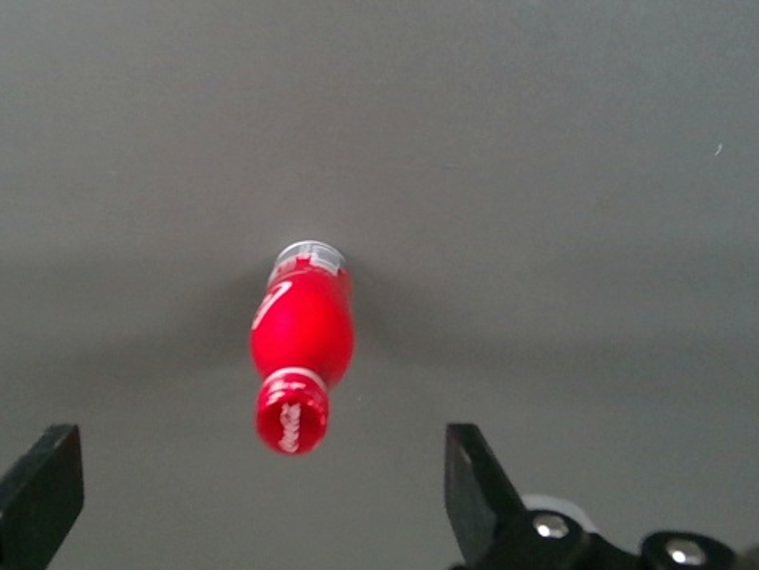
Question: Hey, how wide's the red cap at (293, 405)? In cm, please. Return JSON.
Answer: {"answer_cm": 2.9}

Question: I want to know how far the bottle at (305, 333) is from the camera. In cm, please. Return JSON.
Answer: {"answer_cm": 28.8}

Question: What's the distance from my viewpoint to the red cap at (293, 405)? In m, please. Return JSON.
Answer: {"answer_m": 0.247}

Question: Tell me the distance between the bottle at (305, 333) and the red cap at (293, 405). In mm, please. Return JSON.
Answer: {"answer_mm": 47}

